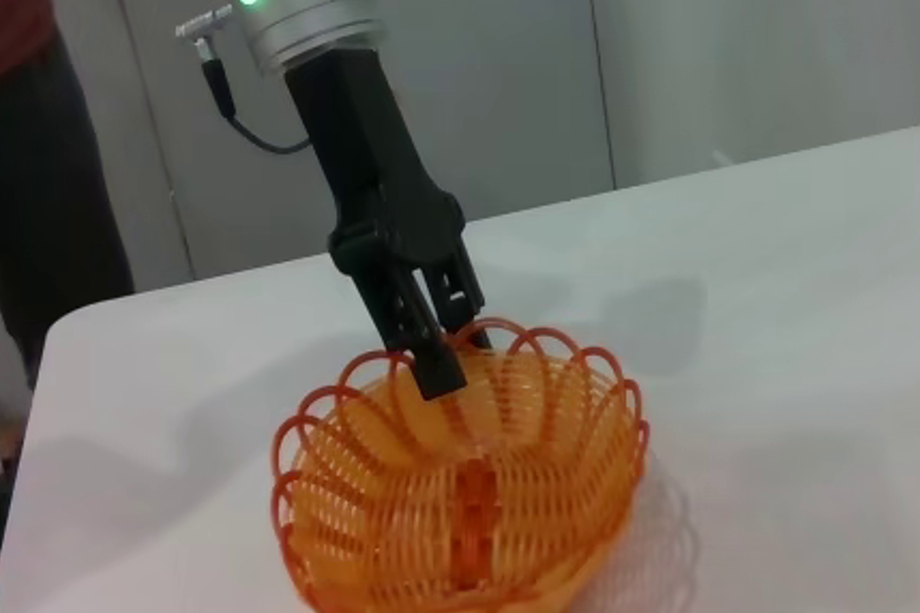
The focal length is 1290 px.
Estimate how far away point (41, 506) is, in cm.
57.8
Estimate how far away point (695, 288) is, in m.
0.719
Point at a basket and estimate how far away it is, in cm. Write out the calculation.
Position in the image: (444, 526)
Opposite edges: (281, 550), (647, 442)
Apparent size = sqrt((647 - 281)**2 + (550 - 442)**2) = 382 px
Physical size ~ 13.6 cm
Depth = focal length * physical size / apparent size = 1290 * 13.6 / 382 = 45.9 cm
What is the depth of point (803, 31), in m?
1.270
